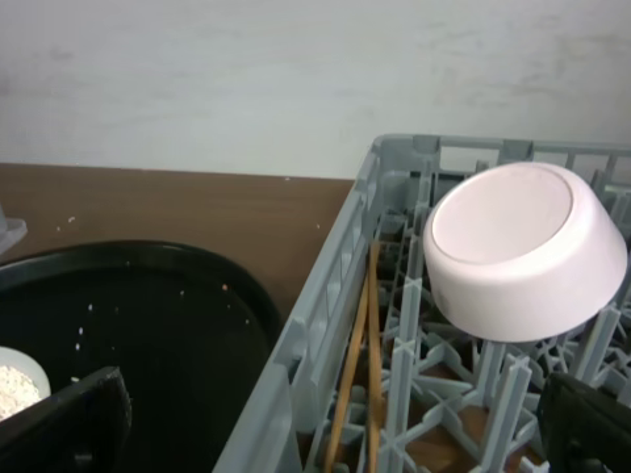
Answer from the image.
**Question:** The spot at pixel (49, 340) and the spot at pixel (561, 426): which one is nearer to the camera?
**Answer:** spot at pixel (561, 426)

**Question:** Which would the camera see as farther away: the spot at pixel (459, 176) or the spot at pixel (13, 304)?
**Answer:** spot at pixel (459, 176)

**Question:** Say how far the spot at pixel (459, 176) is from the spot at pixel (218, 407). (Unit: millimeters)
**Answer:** 345

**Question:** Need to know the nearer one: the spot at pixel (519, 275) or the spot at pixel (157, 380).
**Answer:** spot at pixel (519, 275)

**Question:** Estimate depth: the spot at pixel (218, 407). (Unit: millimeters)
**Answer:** 291

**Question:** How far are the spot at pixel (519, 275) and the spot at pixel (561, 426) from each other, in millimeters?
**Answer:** 151

